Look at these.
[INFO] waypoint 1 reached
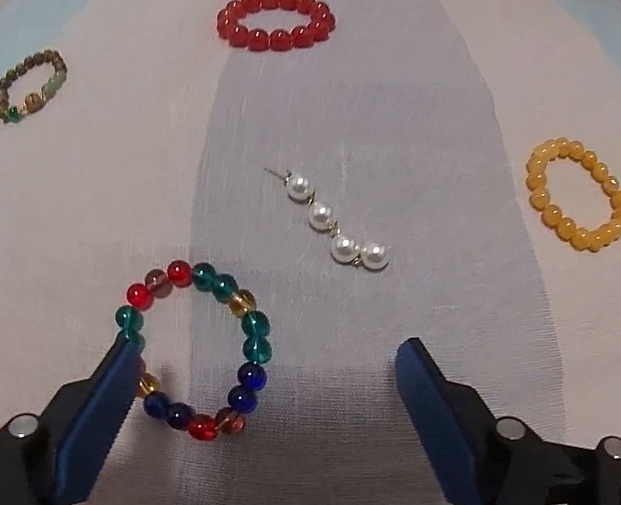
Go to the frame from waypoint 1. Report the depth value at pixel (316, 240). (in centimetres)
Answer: 16.1 cm.
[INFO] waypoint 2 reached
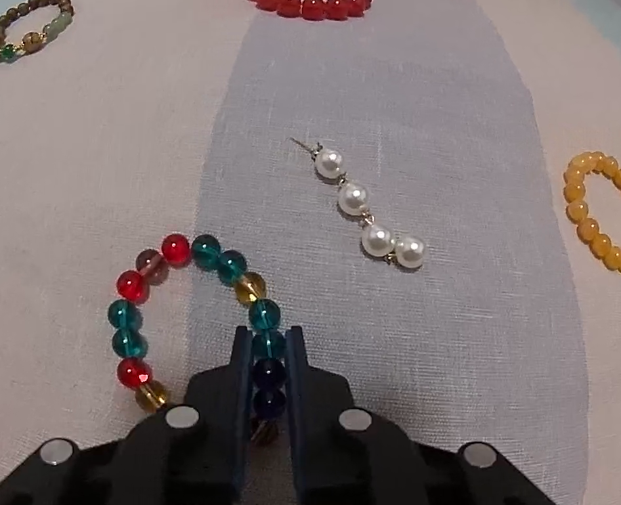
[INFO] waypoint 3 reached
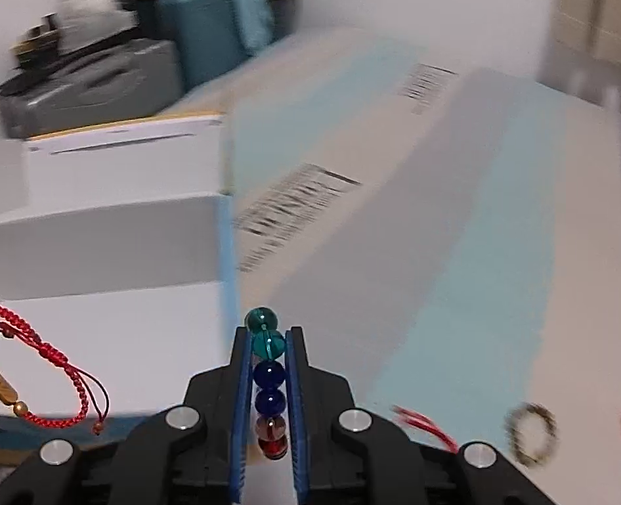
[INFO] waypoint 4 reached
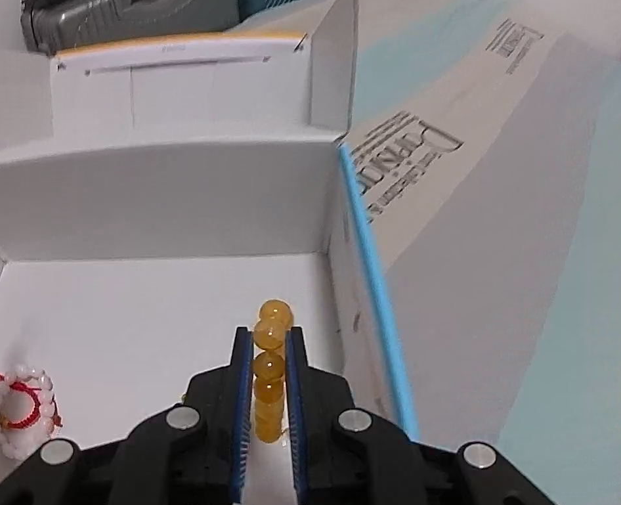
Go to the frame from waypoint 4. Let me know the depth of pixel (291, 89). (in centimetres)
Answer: 46.3 cm.
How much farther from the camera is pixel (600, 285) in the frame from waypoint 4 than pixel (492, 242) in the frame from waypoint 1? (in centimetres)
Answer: 18.6 cm.
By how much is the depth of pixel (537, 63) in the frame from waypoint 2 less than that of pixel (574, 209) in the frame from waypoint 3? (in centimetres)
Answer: 38.2 cm.
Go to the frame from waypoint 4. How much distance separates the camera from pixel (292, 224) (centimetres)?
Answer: 32.4 cm.
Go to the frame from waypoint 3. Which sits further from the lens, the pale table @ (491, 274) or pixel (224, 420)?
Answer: The pale table @ (491, 274).
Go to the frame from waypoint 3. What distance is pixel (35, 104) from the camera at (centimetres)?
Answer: 63.8 cm.
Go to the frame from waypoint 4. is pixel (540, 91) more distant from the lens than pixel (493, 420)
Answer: Yep.
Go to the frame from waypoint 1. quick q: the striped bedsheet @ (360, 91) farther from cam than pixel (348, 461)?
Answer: Yep.
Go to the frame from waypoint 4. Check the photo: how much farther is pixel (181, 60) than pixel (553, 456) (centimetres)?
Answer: 19.4 cm.
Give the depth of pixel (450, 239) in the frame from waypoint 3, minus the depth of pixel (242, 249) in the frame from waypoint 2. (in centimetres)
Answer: 39.6 cm.
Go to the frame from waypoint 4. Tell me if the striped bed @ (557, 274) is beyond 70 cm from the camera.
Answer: Nope.
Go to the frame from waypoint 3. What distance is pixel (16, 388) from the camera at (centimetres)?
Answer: 32.5 cm.
